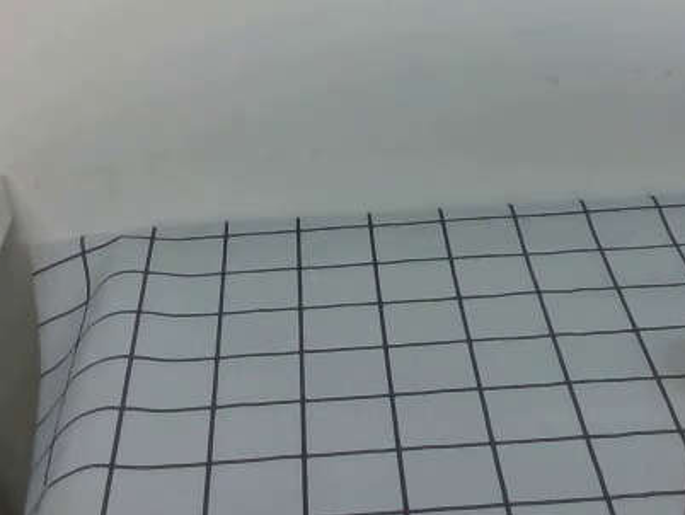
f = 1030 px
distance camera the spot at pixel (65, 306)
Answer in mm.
708

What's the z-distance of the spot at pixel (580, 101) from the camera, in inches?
27.2

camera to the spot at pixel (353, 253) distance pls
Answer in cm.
70.0

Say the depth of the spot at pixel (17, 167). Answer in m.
0.708

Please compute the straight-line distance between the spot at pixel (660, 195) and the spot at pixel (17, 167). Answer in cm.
44.7

